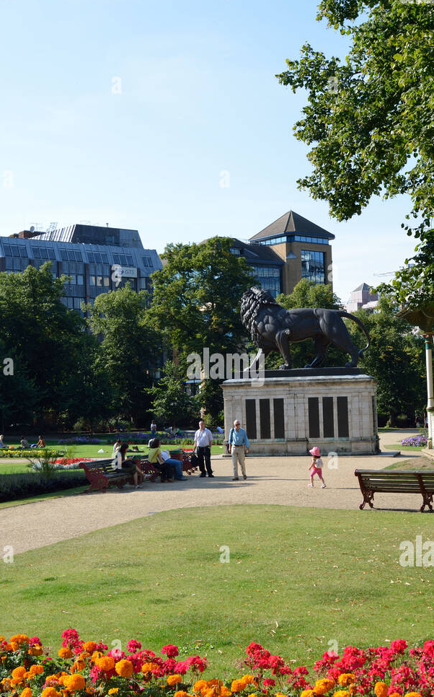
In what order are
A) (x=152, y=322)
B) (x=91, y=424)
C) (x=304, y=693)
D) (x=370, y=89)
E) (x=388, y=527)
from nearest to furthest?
(x=304, y=693), (x=388, y=527), (x=370, y=89), (x=152, y=322), (x=91, y=424)

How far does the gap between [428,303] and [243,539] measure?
15.8 feet

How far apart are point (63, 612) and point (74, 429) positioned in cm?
6012

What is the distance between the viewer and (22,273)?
67895 millimetres

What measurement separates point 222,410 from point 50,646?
46694 mm

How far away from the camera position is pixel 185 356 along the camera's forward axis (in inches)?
2178

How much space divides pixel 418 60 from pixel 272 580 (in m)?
7.19

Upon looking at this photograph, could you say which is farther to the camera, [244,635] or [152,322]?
[152,322]

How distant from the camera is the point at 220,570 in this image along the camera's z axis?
9494 mm

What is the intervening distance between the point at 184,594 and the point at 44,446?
125ft

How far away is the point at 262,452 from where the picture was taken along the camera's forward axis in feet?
105

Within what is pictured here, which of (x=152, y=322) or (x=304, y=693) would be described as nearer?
(x=304, y=693)

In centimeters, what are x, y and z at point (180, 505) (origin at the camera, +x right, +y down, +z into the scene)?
(-82, 352, 1665)

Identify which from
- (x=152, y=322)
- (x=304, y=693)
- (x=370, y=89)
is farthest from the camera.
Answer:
(x=152, y=322)

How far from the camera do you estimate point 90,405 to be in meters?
64.5

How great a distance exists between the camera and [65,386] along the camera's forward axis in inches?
2528

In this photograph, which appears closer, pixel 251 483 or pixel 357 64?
pixel 357 64

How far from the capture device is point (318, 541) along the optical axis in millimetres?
11326

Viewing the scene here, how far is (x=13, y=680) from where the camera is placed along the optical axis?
4982mm

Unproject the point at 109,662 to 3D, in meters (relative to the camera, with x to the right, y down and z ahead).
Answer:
(-0.72, 2.10, 4.90)

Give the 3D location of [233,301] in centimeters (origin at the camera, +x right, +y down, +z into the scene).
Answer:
(115, -325, 5323)

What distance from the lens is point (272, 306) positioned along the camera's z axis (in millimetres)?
33093

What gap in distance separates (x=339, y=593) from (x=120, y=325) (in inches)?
2592
